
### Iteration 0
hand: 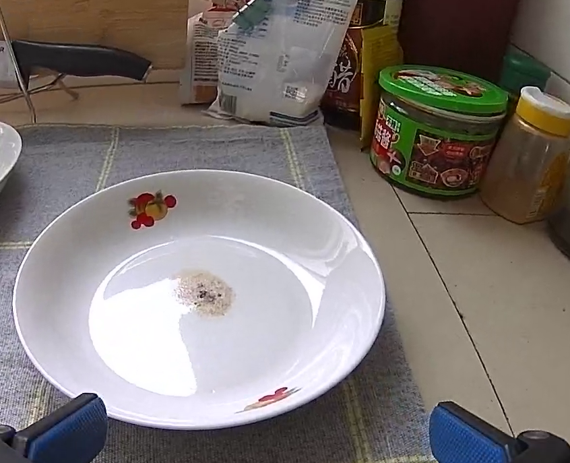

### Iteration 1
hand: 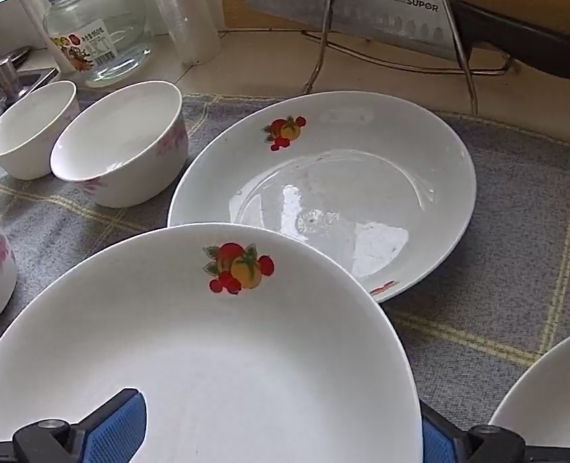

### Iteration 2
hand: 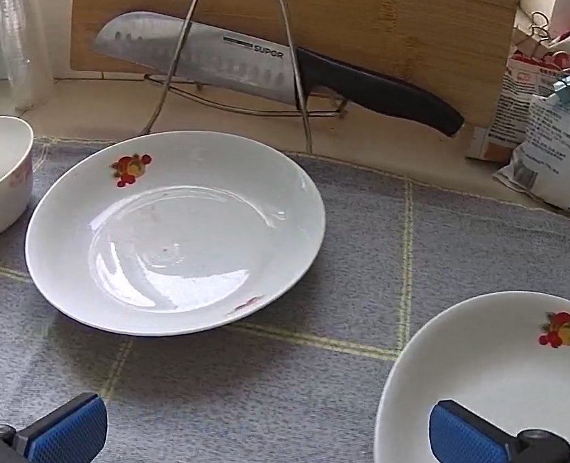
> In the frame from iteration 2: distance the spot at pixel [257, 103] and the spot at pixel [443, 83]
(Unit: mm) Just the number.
172
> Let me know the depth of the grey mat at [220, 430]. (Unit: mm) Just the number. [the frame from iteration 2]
228
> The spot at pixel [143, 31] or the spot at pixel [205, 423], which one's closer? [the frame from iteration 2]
spot at pixel [205, 423]
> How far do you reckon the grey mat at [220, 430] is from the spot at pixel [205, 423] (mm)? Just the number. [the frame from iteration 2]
8
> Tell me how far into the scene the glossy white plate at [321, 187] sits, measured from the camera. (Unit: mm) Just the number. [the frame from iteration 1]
324
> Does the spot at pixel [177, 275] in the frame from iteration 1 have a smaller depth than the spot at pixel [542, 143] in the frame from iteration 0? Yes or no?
yes
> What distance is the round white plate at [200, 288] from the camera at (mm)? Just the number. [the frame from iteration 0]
271
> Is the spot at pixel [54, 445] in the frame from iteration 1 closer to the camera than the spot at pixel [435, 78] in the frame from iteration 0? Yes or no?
yes
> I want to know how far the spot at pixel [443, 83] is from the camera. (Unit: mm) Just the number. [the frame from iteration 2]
356
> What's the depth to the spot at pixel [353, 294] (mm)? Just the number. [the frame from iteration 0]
242
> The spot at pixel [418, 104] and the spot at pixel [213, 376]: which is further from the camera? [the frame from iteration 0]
spot at pixel [418, 104]
